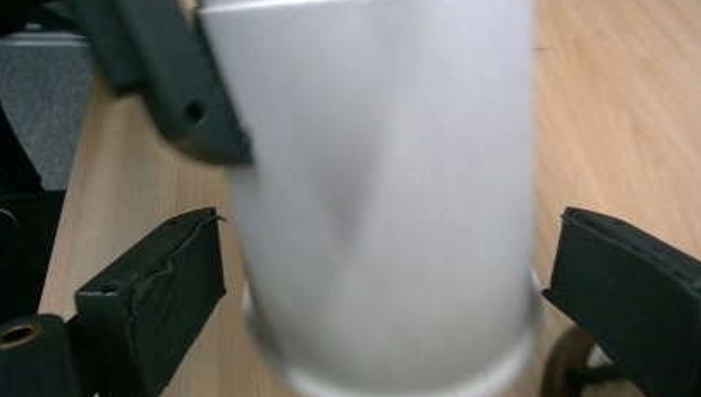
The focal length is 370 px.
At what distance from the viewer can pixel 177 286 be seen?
0.236 ft

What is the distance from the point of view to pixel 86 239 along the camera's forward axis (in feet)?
0.59

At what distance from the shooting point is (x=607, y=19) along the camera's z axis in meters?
0.33

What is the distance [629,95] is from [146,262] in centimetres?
34.2

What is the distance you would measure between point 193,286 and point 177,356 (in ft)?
0.04

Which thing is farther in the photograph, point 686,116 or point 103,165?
point 686,116

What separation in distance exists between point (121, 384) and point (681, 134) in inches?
13.92

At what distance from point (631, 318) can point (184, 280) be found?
79mm

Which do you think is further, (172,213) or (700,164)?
(700,164)

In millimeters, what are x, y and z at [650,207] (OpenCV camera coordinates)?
(187, 5, 230)

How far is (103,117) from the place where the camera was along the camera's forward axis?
217 mm

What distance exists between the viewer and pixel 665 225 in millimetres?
224

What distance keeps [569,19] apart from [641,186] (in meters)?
0.17

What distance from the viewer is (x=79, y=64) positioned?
1.03 metres

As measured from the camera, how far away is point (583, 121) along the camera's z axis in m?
0.26

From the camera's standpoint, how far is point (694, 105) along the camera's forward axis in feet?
0.94

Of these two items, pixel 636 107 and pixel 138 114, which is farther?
pixel 636 107

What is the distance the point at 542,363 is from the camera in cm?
17.5

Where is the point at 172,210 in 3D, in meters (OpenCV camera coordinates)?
(-0.091, 0.006, 0.192)

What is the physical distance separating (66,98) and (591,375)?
1204mm

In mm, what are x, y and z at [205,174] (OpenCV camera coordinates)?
(-79, -13, 205)

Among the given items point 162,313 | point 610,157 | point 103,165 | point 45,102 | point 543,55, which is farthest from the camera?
point 45,102

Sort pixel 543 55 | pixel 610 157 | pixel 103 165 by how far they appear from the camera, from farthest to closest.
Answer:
pixel 543 55, pixel 610 157, pixel 103 165
